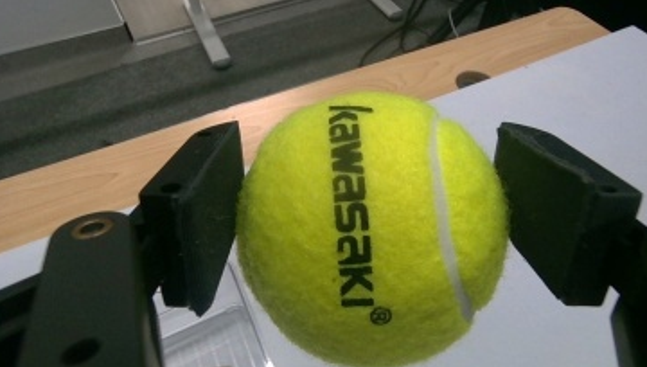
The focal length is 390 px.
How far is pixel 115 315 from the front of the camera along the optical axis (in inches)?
2.19

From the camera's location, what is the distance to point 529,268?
0.29 metres

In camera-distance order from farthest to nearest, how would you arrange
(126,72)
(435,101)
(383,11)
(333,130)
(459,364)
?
(383,11) > (126,72) > (435,101) > (459,364) > (333,130)

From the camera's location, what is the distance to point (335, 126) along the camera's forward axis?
0.233 feet

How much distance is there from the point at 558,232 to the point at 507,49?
19.75 inches

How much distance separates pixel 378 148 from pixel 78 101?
5.315 ft

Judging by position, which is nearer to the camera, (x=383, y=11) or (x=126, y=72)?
(x=126, y=72)

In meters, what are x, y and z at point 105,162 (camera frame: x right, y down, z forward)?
(-0.213, -0.020, 0.392)

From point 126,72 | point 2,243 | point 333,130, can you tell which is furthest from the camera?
point 126,72

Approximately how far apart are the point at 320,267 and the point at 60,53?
189.0cm

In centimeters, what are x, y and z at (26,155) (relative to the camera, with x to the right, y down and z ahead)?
(-92.5, -8.7, 125.6)

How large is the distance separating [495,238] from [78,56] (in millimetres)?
1846

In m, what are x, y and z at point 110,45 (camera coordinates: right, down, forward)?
(-0.851, -0.551, 1.599)

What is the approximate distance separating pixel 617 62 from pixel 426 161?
21.07 inches

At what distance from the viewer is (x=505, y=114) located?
398 millimetres

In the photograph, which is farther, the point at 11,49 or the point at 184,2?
the point at 184,2

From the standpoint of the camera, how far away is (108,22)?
159.1 cm

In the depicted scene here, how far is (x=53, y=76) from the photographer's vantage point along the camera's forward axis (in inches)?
58.44

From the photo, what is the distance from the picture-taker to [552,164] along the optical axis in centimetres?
8.2

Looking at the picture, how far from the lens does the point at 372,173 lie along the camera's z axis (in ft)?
0.21

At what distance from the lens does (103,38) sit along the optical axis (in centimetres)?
159.8

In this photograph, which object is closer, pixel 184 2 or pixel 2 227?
pixel 2 227

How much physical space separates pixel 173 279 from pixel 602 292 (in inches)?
3.47
